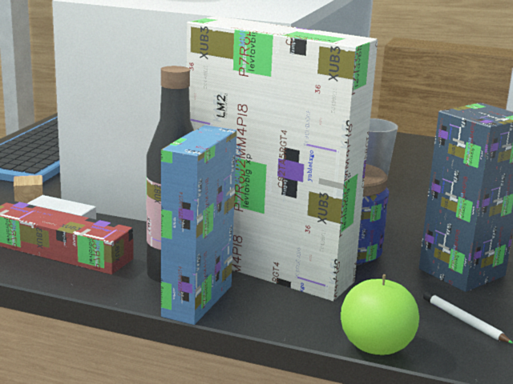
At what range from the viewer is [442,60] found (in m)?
3.32

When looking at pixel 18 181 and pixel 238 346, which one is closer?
pixel 238 346

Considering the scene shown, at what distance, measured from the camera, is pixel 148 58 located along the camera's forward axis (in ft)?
3.19

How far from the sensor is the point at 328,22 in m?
1.40

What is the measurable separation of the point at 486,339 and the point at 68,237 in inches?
18.07

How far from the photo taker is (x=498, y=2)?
361.6 cm

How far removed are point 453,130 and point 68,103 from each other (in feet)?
1.55

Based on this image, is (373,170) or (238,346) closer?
(238,346)

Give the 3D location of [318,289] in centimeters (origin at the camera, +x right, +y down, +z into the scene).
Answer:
(6.6, 10.4, 87.7)

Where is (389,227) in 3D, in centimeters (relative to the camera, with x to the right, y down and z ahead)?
(17.2, 4.6, 106.5)

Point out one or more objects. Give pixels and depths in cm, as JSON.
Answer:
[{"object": "pen", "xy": [466, 318], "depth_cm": 83.8}]

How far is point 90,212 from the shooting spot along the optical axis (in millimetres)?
982

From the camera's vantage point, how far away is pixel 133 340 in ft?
7.74

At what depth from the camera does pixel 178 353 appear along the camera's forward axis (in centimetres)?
230.6

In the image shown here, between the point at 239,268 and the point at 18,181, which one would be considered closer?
the point at 239,268

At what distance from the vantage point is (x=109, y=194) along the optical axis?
1.05 metres

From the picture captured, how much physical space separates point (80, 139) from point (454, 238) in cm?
47.5

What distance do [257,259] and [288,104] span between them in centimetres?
18.4
